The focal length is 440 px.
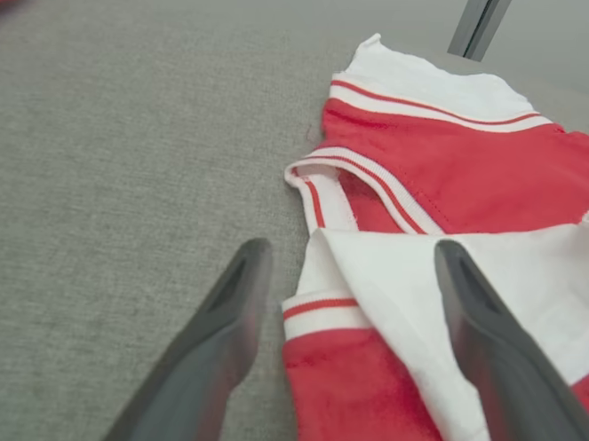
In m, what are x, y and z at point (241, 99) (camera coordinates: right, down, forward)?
(-0.029, -0.067, 0.250)

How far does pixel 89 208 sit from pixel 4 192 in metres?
0.031

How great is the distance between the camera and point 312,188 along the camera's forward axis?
0.193 m

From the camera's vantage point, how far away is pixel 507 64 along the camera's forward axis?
2.202 feet

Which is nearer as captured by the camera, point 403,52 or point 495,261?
point 495,261

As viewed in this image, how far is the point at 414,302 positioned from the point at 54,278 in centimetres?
12.2

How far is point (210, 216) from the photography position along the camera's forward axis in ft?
0.613

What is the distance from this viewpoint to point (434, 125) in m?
0.245

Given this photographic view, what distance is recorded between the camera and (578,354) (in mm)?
132

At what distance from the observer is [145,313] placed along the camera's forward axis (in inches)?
6.11

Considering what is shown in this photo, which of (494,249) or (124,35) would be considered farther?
(124,35)

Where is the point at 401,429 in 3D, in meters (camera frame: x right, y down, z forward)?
(0.031, 0.062, 0.123)

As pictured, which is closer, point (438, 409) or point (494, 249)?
point (438, 409)

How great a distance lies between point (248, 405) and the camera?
0.457 ft

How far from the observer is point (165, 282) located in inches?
6.45

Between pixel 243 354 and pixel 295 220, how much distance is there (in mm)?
109

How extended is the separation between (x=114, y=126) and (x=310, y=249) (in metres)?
0.115

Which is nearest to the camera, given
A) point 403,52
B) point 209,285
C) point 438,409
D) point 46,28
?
point 438,409

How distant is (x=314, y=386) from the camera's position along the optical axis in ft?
0.432

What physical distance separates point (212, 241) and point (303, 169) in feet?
0.182

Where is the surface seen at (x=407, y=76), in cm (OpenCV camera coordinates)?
(8.1, -10.4, 30.5)

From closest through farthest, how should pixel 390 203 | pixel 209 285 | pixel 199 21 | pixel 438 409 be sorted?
pixel 438 409 < pixel 209 285 < pixel 390 203 < pixel 199 21

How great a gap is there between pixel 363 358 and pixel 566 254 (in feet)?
0.290
